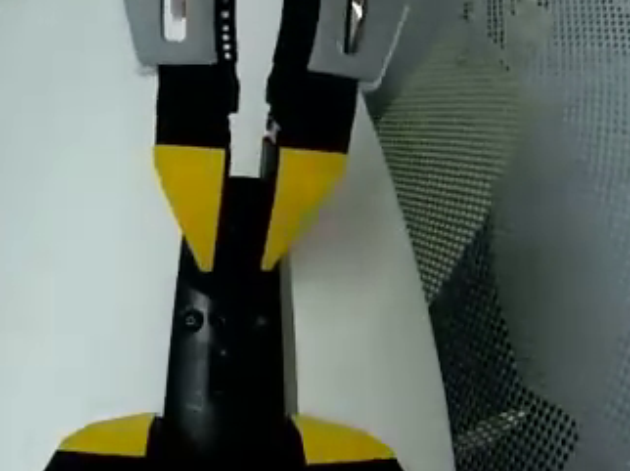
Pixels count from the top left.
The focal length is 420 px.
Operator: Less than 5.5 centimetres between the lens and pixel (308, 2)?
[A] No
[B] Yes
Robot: [A]
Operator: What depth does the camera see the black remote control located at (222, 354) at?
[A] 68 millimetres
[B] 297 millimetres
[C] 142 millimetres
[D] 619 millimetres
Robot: [C]
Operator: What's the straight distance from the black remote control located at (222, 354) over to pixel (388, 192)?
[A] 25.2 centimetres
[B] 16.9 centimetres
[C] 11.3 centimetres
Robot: [C]
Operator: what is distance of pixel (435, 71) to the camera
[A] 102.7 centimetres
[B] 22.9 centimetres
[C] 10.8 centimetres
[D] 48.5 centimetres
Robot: [B]
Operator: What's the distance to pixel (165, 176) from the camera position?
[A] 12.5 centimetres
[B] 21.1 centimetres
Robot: [A]
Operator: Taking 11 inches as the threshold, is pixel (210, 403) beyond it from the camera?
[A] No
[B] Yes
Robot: [A]
